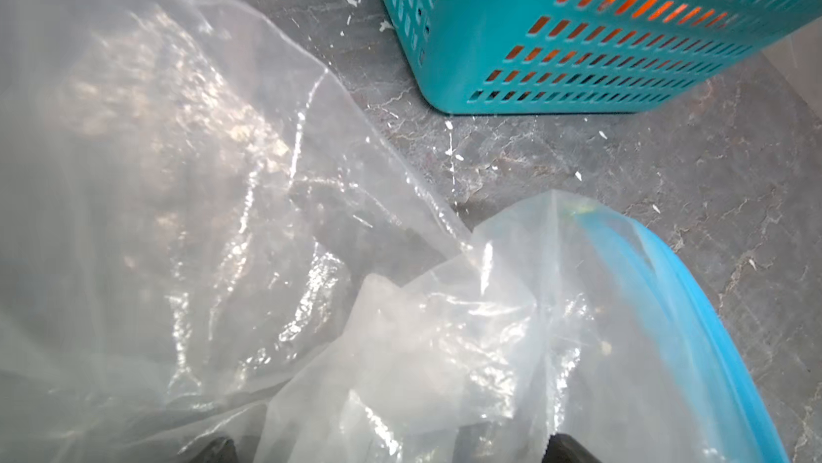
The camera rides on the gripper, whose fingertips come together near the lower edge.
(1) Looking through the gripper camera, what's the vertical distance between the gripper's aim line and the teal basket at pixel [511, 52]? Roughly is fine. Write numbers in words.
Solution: up by ten centimetres
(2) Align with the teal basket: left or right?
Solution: right
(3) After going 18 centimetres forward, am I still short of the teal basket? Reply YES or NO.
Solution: NO
